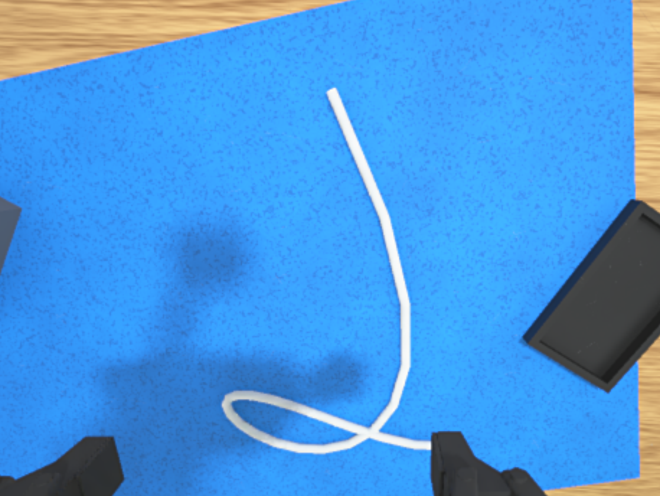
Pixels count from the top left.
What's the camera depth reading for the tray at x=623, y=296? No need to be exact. 27 centimetres.
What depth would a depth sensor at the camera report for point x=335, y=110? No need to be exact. 27 centimetres.
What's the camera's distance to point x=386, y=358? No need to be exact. 30 centimetres.
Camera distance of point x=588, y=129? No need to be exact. 25 centimetres.
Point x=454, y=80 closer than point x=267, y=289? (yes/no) Yes.
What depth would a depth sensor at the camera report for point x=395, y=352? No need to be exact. 30 centimetres.
